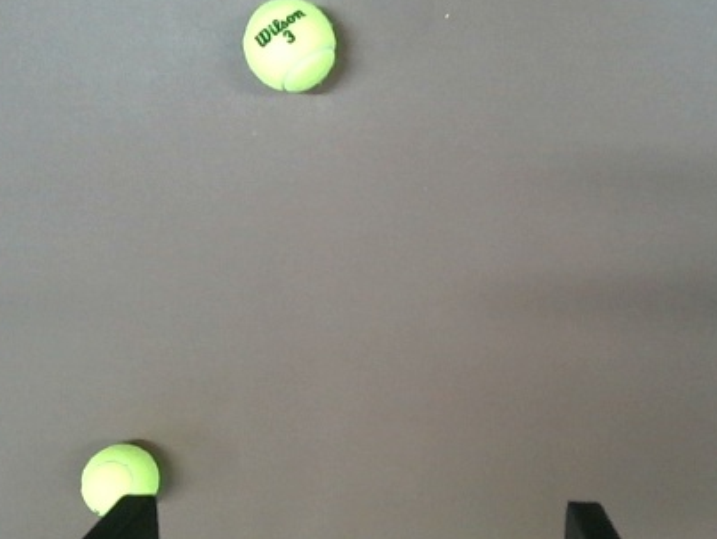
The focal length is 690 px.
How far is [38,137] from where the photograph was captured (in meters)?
0.609

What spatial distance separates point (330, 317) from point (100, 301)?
210 mm

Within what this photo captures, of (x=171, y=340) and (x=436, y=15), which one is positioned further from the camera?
(x=171, y=340)

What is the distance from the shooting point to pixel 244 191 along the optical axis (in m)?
0.601

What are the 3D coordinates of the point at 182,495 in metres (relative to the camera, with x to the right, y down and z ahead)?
(-0.172, 0.222, 0.685)

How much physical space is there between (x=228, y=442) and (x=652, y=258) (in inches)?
16.64

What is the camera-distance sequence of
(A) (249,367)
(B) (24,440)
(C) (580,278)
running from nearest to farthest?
1. (C) (580,278)
2. (A) (249,367)
3. (B) (24,440)

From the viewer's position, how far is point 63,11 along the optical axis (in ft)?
1.903

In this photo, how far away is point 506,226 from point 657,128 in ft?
0.478

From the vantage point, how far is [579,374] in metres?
0.607

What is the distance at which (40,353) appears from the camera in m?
0.662

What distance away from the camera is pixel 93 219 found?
62.2 centimetres

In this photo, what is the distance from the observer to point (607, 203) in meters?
0.567

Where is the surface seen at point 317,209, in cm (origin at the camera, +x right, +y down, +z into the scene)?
(-3.4, -5.2, 59.7)

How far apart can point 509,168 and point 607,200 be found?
0.285ft

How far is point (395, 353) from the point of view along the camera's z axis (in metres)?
0.622

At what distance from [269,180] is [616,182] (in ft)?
0.958

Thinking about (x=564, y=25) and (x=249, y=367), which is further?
(x=249, y=367)

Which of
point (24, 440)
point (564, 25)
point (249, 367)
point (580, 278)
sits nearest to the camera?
point (564, 25)

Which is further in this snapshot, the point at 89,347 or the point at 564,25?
the point at 89,347

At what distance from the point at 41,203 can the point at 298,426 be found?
303 millimetres

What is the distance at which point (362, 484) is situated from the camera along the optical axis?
0.660m

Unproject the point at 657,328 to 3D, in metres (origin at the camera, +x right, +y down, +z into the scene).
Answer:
(0.263, 0.052, 0.589)
